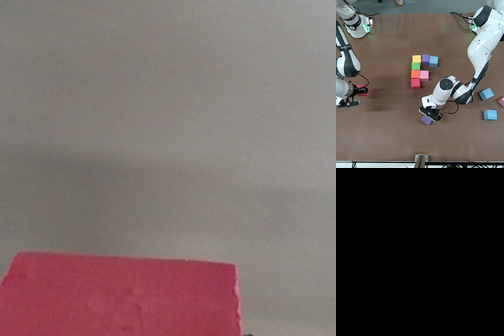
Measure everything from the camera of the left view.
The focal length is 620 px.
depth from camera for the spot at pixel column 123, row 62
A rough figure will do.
around 10 in
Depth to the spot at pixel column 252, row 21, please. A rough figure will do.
around 9 in
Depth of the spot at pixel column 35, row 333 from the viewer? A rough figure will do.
around 5 in
